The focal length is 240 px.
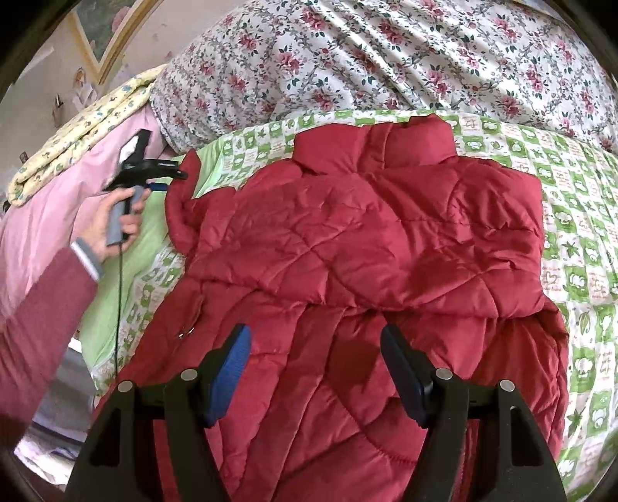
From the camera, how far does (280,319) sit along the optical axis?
0.740ft

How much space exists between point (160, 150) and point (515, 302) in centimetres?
97.9

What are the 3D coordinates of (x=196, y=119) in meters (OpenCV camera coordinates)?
(-0.329, -0.410, 0.522)

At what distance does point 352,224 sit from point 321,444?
0.657ft

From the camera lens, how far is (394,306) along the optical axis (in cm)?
18.0

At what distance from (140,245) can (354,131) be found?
23.22 inches

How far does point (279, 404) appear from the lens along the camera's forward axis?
7.05 inches

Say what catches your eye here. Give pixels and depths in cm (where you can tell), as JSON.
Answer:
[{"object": "green-and-white checked sheet", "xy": [579, 232]}, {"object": "red quilted jacket", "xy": [363, 247], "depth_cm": 21.4}, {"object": "rose-printed quilt", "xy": [386, 58]}, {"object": "dark red sleeve", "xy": [35, 321]}, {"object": "folded yellow patterned blanket", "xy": [77, 143]}]

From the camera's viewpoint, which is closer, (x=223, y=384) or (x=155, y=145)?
(x=223, y=384)

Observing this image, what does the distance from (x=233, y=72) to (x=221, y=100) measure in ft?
0.31

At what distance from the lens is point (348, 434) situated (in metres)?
0.14

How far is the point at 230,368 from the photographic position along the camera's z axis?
86 mm

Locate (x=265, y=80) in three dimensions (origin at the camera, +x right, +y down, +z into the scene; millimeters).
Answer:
(-103, -394, 389)

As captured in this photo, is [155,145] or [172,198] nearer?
[172,198]

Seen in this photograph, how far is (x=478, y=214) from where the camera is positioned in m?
0.18

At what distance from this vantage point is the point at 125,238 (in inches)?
11.48

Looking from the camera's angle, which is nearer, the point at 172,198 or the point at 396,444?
the point at 396,444

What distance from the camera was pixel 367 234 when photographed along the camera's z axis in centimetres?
22.2
